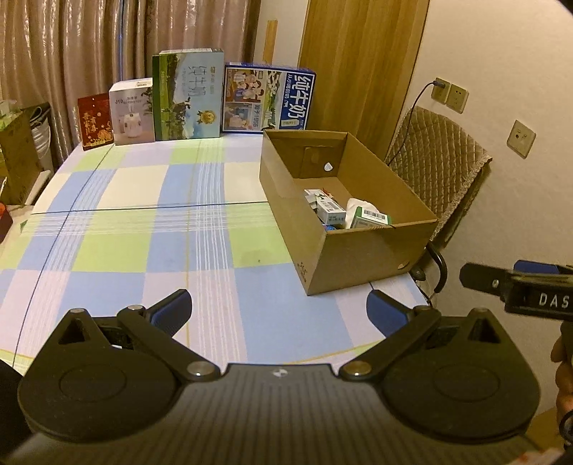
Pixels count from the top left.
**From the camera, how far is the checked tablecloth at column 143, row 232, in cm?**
Roughly 45.6 cm.

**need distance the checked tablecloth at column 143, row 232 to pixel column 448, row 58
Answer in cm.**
Best guess: 111.1 cm.

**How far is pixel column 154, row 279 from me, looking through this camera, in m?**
Maybe 0.382 m.

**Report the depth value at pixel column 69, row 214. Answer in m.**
About 0.453 m from the camera.

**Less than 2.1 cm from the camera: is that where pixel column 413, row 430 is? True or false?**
False

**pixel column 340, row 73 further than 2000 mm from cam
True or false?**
False

